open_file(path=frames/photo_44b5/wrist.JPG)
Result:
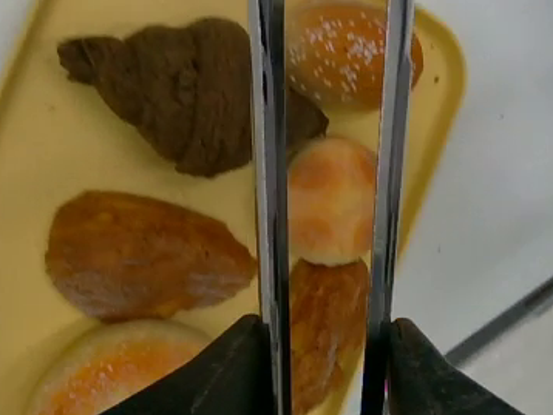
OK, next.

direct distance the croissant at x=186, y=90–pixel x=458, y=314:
0.228 m
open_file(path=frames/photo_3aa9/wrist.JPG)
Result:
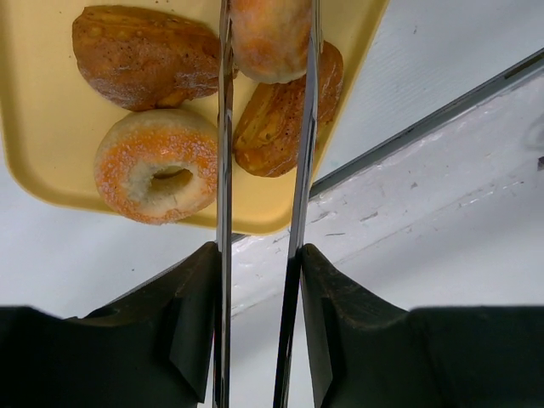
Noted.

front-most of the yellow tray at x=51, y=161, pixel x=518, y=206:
the yellow tray at x=51, y=161
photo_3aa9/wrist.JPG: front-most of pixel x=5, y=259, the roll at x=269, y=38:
the roll at x=269, y=38
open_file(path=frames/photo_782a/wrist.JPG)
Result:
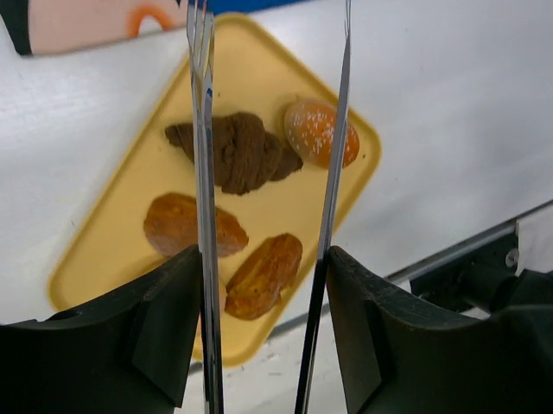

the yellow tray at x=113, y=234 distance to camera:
0.298 m
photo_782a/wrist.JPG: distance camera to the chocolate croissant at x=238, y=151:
0.274 m
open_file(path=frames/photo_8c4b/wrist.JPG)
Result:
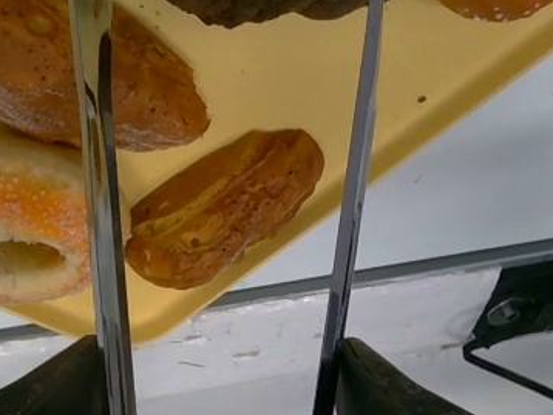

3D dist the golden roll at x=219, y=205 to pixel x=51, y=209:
0.073 m
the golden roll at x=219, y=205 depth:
0.268 m
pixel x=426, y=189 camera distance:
0.331 m
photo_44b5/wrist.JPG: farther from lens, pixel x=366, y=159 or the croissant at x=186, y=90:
pixel x=366, y=159
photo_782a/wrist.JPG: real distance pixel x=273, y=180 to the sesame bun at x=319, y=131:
0.061 m
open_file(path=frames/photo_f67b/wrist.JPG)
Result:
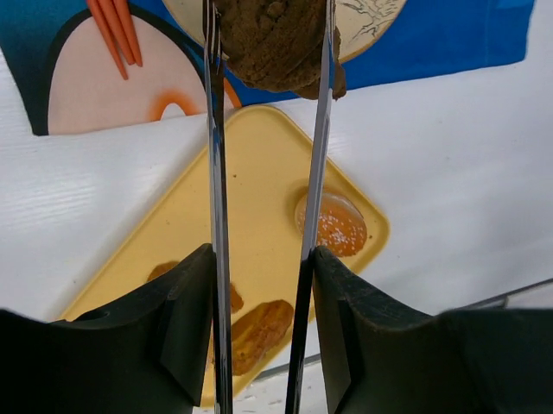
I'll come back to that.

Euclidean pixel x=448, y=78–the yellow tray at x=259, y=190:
0.207 m
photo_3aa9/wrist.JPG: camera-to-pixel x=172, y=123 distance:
0.213 m
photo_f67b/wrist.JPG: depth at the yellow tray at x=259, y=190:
0.306 m
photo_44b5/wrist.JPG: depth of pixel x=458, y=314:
0.381 m
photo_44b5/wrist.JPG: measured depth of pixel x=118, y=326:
0.287 m
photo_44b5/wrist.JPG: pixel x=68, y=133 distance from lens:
0.290 m
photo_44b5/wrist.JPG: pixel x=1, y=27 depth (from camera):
0.278 m
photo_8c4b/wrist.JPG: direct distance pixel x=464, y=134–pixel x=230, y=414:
0.284 m
